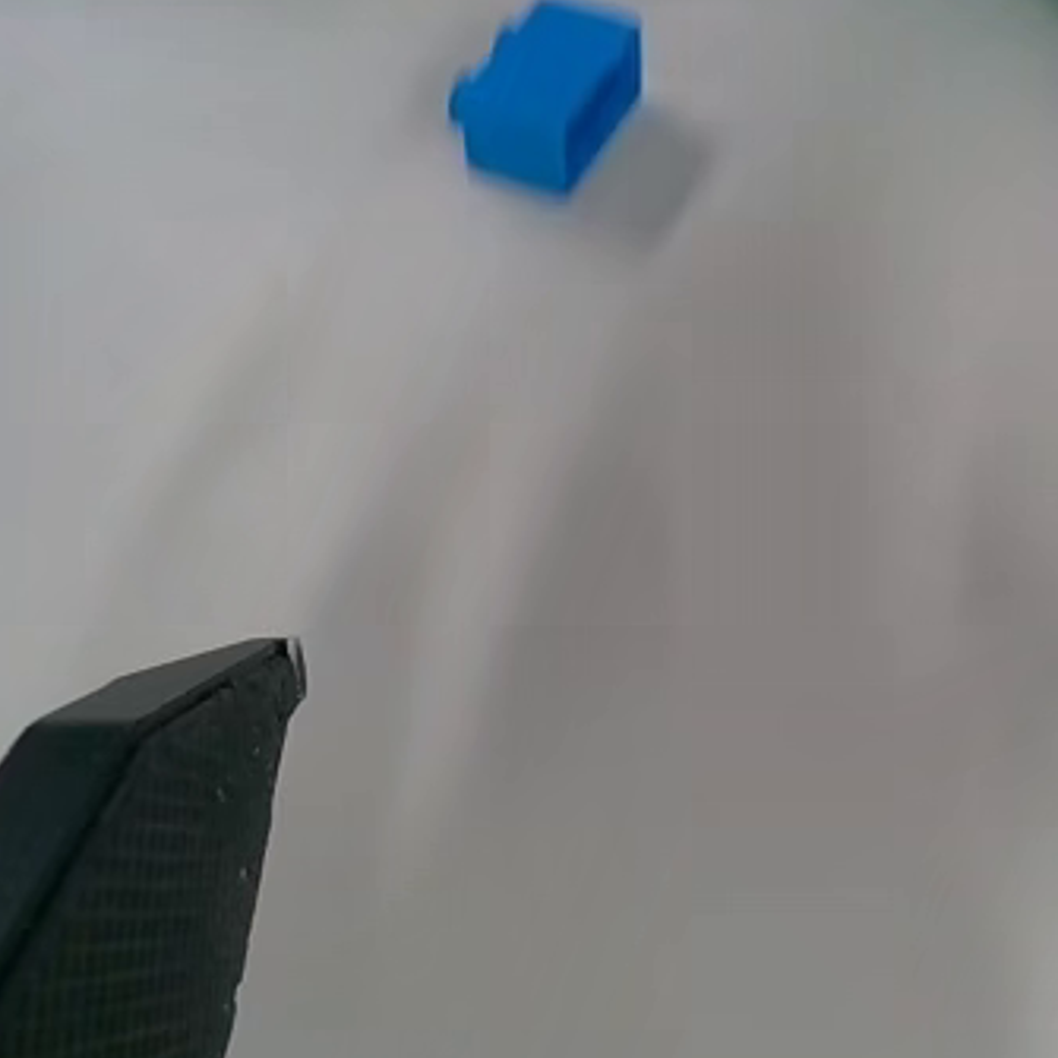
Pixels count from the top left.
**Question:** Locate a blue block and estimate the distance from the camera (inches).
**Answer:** <551, 93>, 8 inches

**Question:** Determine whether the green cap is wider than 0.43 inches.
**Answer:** green cap not visible

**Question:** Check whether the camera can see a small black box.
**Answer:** nope

